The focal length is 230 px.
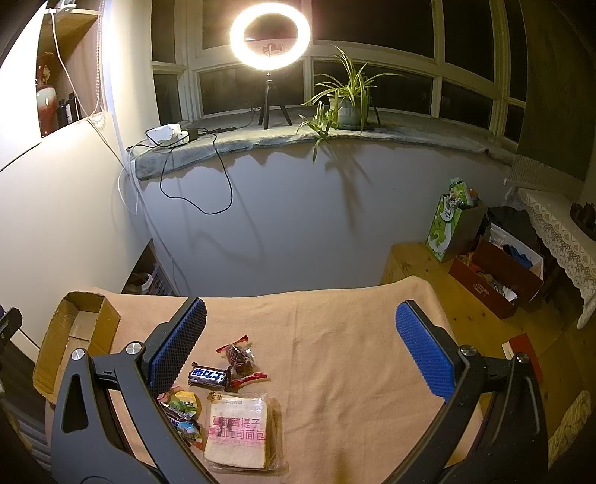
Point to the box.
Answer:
[75, 335]

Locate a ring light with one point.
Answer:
(269, 35)

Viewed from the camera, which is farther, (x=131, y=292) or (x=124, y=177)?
(x=131, y=292)

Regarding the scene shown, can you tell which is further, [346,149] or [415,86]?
[415,86]

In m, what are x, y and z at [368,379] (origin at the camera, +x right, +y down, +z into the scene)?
(0.097, 0.201, 0.266)

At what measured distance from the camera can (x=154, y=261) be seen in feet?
2.71

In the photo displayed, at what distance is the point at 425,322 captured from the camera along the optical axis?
83 millimetres

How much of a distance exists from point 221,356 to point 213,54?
1.44m

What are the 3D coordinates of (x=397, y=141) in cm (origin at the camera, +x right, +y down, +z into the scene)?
(30.2, -29.6, 62.0)

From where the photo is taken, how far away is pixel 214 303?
15.44 inches

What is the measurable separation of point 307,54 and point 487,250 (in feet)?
4.20

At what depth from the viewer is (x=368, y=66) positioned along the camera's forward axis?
42.40 inches

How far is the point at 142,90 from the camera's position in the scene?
0.59 metres

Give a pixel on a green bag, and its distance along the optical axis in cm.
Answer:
(449,223), 69.1 cm

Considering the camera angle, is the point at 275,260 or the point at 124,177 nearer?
the point at 124,177

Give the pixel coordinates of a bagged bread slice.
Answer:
[240, 432]

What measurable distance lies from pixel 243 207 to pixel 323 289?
19.97 inches

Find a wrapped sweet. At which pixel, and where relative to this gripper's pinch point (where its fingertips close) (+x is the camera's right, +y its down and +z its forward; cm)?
[238, 357], offset (-8.7, 13.2, 15.0)

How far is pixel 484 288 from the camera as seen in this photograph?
0.57 meters

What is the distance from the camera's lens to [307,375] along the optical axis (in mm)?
283

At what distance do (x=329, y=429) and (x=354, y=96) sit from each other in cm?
74.7

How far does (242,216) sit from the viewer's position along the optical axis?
2.493 ft

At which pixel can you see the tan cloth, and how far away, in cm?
(335, 353), 30.8 cm
